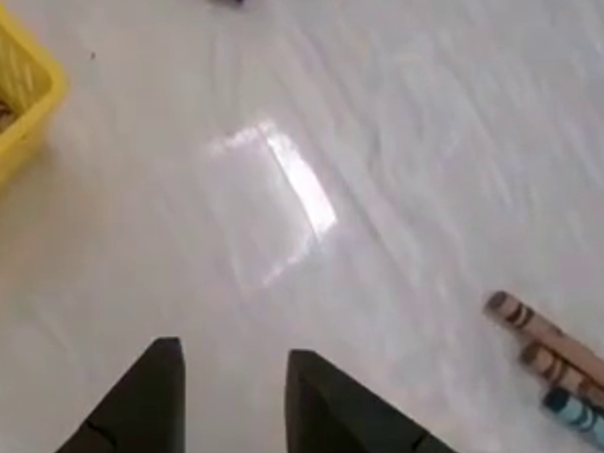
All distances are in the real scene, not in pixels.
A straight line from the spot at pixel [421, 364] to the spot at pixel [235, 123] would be 4 inches long.
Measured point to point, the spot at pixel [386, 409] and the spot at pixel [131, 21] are 9 inches apart.
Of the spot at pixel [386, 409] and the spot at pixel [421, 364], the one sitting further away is the spot at pixel [421, 364].
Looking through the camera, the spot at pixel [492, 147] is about 11 inches away.
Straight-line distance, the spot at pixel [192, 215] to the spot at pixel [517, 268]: 5 inches.
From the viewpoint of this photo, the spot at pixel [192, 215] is 10 inches away.
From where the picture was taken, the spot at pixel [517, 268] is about 11 inches away.
